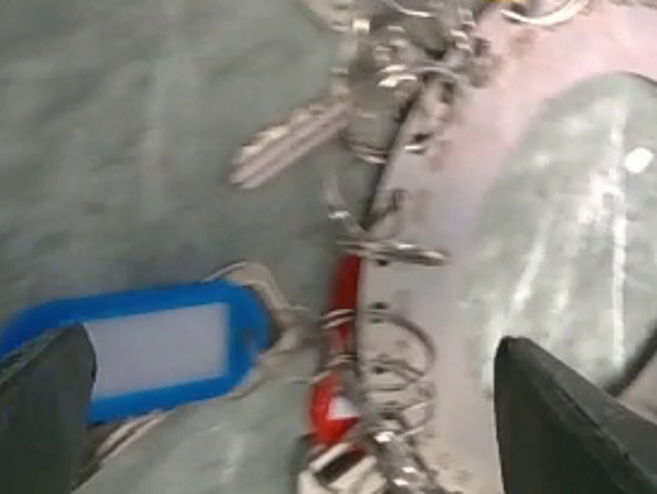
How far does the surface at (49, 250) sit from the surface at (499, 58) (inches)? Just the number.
3.9
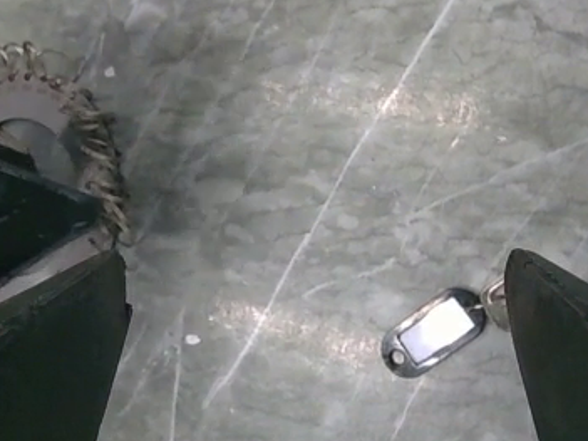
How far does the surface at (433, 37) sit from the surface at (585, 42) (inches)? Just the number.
2.4
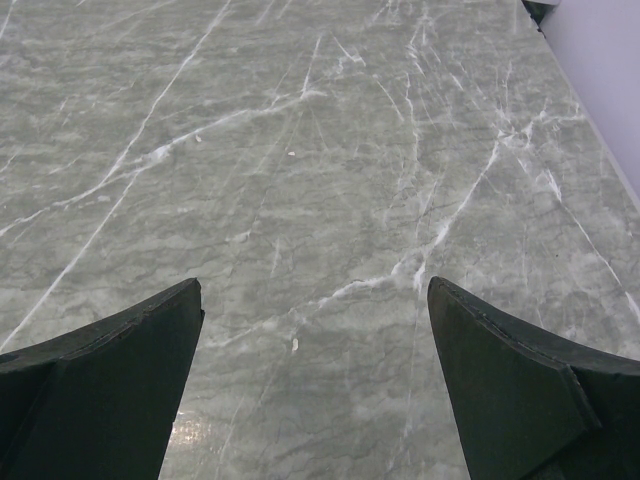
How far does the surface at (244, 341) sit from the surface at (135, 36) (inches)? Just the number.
13.2
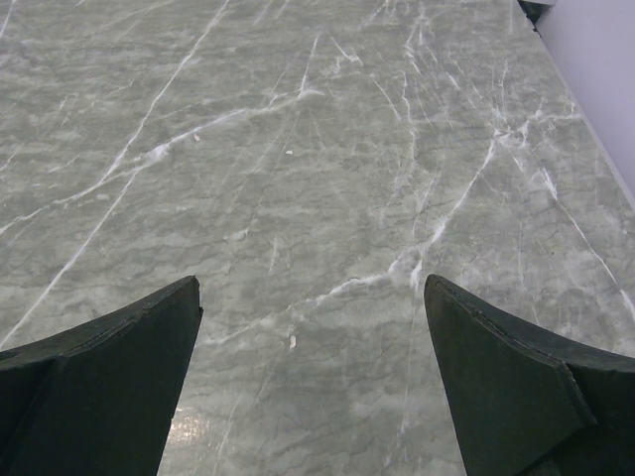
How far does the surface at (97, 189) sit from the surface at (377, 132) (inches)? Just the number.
8.8
